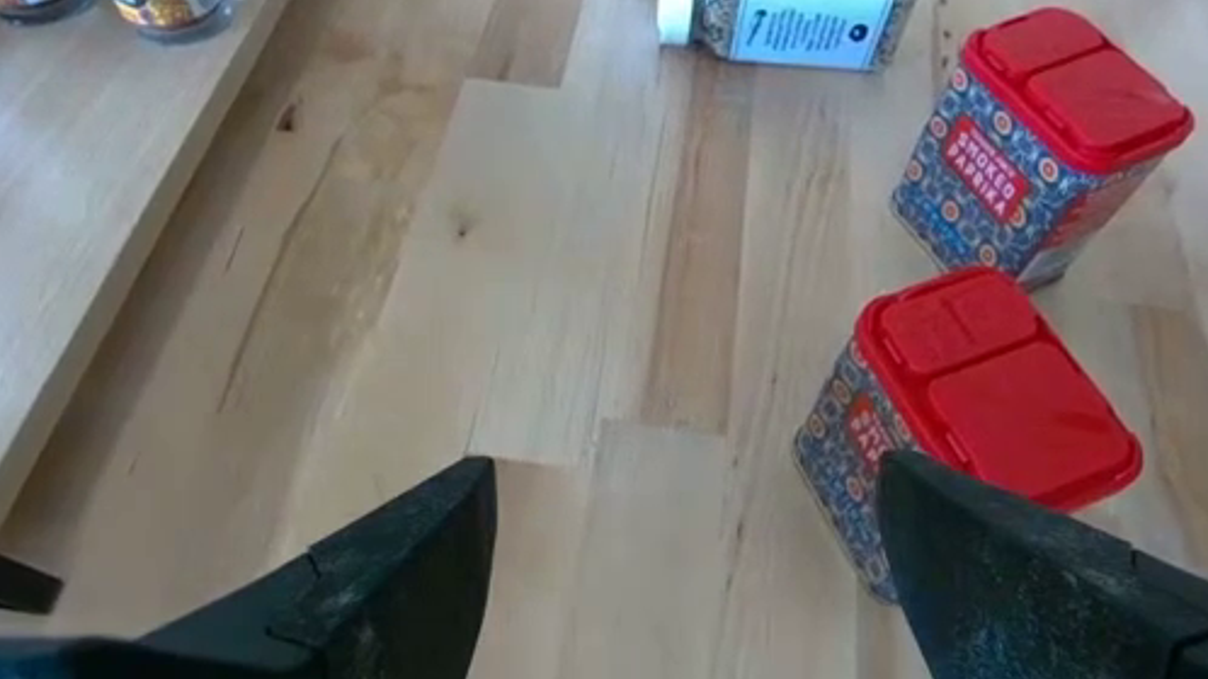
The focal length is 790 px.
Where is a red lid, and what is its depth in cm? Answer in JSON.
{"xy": [1003, 406], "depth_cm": 18.9}
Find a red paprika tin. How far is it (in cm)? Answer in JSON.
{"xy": [1056, 124], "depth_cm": 24.1}
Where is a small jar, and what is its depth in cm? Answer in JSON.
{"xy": [787, 1], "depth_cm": 33.6}
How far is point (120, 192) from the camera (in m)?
0.264
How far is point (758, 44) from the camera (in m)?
0.356
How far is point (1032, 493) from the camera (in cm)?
17.8
